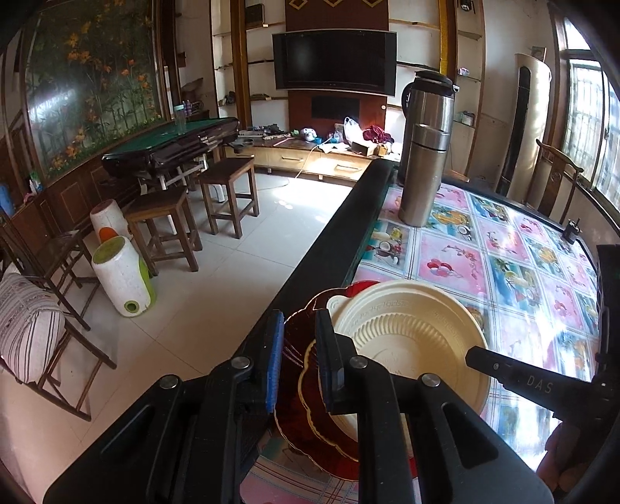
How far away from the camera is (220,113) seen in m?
2.508

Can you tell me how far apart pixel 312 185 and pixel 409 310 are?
2.091 metres

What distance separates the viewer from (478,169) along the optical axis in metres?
1.698

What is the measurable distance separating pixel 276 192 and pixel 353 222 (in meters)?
1.766

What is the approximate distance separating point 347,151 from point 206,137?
4.048 ft

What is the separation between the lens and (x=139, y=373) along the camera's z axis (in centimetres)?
85.3

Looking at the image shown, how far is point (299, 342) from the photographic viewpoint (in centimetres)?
21.1

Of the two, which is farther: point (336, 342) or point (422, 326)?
point (422, 326)

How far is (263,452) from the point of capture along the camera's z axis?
0.156m

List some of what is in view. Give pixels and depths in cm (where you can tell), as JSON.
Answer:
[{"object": "taller steel jug", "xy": [430, 101], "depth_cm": 39.3}, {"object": "cream plastic bowl", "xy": [410, 341], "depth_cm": 18.6}, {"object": "steel flask", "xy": [424, 174], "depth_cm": 34.5}, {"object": "table", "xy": [503, 271]}]

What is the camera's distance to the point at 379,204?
0.467 metres

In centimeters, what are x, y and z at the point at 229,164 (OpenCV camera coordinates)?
(-46.6, -61.5, 150.6)

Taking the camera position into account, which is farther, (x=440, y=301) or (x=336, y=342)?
(x=440, y=301)

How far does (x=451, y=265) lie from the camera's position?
1.072 feet

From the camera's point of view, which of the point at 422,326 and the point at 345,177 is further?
the point at 345,177

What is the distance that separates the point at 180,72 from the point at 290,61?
5.343 feet

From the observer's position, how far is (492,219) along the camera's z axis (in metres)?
0.435

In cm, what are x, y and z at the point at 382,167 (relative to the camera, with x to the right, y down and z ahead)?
(24.8, -25.3, 63.5)
